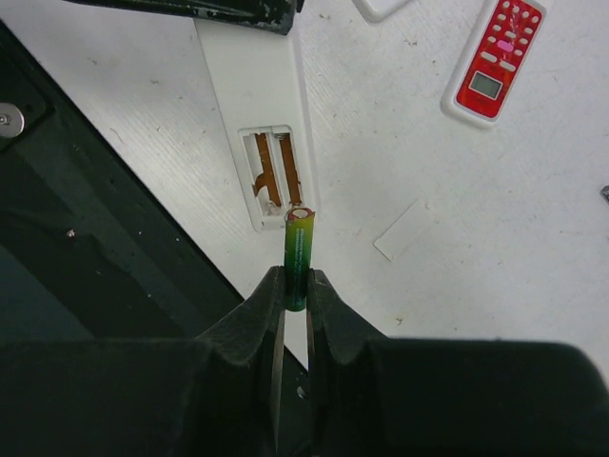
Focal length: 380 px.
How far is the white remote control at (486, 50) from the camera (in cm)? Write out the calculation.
Real size ≈ 5.1 cm
Endpoints: (467, 41), (520, 66)
Size in pixels = √((520 - 467)² + (66 - 41)²) = 59 px
Distance = focal length × real size / size in pixels = 380 × 5.1 / 59 = 32.8 cm
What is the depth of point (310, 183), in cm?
17.2
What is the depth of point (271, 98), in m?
0.148
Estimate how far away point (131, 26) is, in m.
0.311
